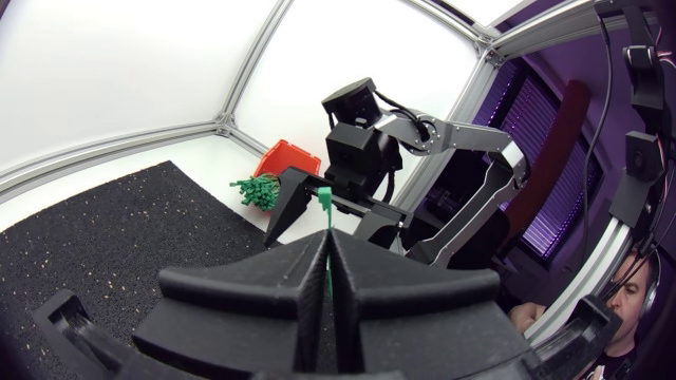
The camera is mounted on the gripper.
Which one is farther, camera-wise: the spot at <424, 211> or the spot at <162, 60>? the spot at <424, 211>
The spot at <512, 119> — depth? 6.8 feet
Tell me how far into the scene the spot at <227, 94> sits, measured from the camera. 2.6 feet
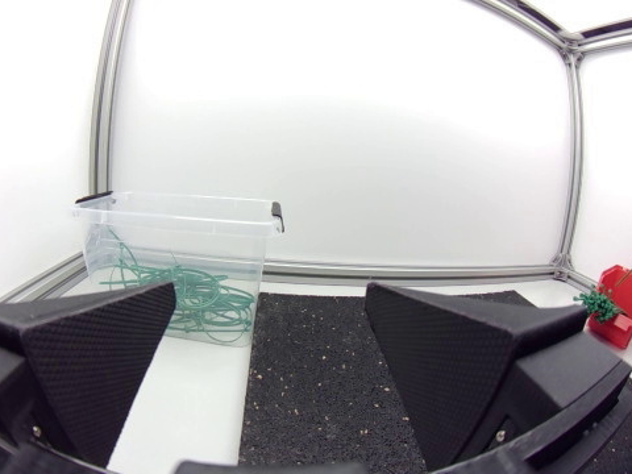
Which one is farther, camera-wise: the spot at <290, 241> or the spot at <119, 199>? the spot at <290, 241>
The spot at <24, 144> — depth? 0.9 feet
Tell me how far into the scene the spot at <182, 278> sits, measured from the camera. 1.1 feet
